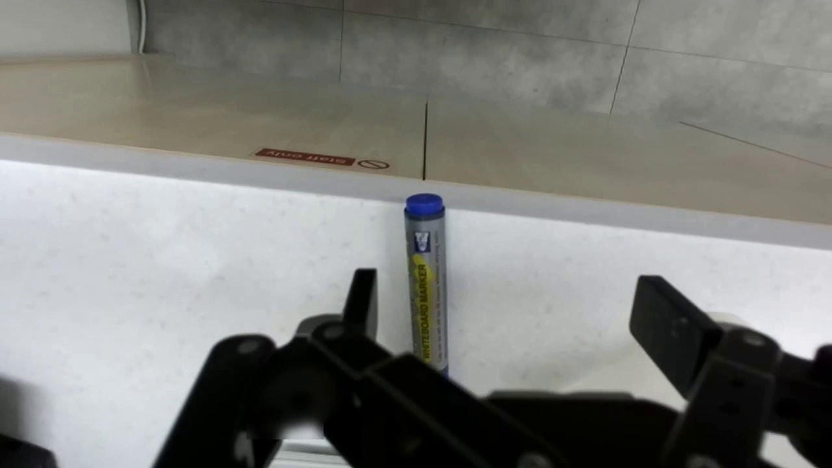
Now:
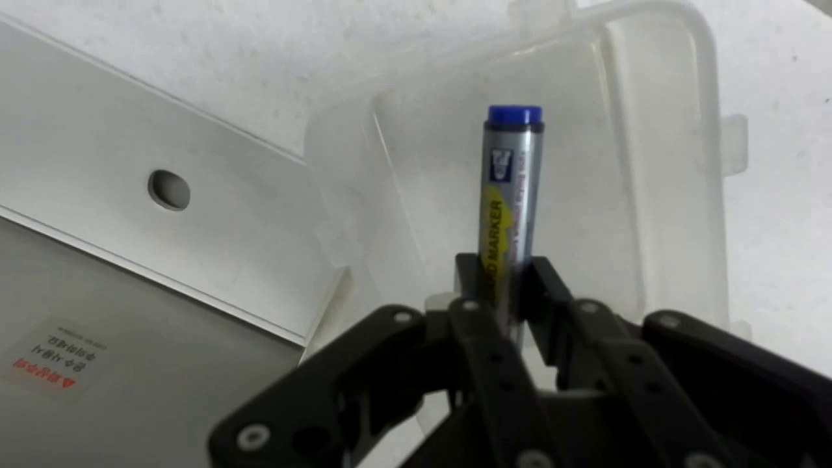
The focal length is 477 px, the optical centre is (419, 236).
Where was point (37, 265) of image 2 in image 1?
out of view
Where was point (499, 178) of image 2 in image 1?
moved
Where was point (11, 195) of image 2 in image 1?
out of view
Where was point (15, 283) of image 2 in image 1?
out of view
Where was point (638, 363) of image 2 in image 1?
on the gripper
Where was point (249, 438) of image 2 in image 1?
on the gripper
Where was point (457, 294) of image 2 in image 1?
on the gripper
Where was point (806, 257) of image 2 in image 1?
out of view
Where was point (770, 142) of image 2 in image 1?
out of view
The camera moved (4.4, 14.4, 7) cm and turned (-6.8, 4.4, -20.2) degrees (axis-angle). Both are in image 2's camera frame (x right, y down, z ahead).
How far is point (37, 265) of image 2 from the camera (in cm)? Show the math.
In image 1: out of view, so can't triangulate
Depth ~ 22.7 cm
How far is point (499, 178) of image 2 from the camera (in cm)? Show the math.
In image 1: it moved, so can't triangulate
Depth ~ 14.6 cm
